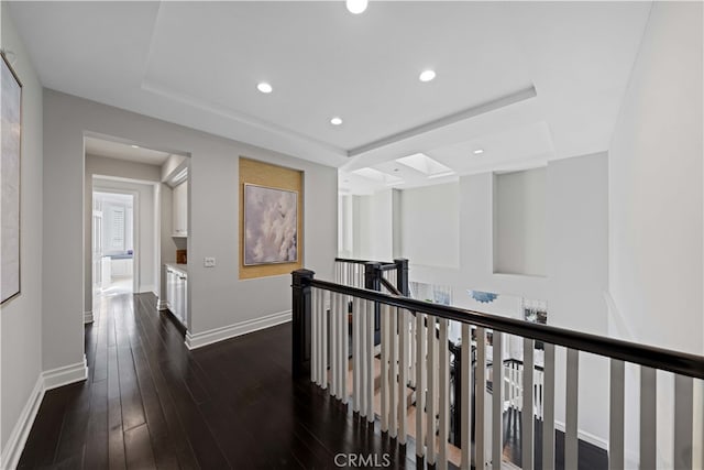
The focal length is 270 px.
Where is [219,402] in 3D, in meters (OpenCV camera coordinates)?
(-1.09, 1.38, 2.22)

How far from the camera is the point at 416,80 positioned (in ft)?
8.41

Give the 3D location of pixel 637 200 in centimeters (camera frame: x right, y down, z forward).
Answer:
(227, -27, 215)

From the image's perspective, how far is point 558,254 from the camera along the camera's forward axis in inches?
194

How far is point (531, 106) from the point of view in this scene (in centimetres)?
275

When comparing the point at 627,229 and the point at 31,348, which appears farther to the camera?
the point at 627,229

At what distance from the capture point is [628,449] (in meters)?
2.51

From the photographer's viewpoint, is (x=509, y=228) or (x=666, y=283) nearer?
(x=666, y=283)

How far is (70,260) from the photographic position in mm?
2502

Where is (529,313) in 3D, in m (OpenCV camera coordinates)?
(4.03, 1.77, 6.12)

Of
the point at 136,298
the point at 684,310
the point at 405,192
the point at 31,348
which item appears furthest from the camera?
the point at 405,192

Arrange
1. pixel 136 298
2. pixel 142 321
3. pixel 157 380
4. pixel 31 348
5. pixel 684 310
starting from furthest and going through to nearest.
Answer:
pixel 136 298 → pixel 142 321 → pixel 157 380 → pixel 31 348 → pixel 684 310

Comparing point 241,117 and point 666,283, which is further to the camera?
point 241,117

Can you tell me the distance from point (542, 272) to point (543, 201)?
1.52 metres

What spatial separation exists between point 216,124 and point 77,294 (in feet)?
7.29

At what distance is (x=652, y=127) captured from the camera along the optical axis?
5.41 ft

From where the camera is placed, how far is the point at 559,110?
2799 mm

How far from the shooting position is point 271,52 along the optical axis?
2158 millimetres

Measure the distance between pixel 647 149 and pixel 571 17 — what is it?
1.00 m

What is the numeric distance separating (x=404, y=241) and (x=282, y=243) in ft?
17.3

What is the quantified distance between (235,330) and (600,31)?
452 centimetres

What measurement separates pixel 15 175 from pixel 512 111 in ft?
13.5

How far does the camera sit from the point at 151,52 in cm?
215
